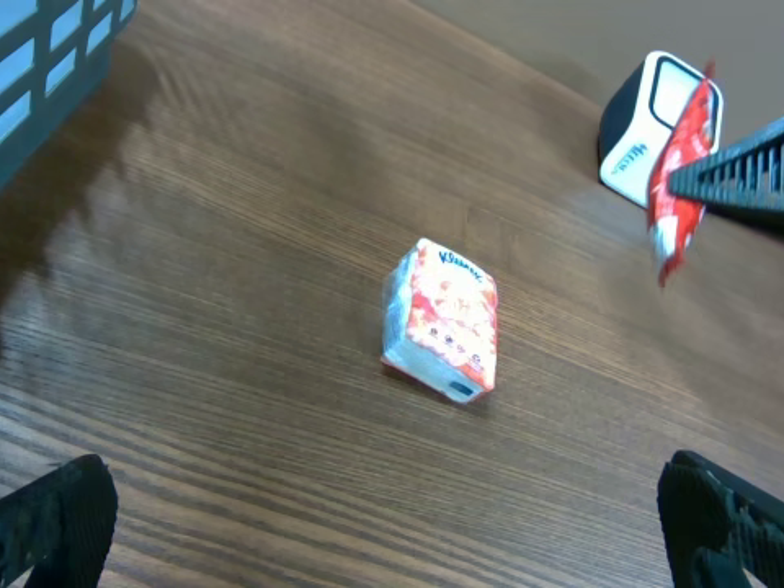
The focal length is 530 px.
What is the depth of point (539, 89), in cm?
54.3
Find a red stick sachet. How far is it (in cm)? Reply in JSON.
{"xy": [673, 213], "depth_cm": 29.2}
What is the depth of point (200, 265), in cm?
25.4
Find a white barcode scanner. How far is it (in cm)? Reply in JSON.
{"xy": [647, 103], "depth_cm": 45.0}
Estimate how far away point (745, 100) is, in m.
0.568
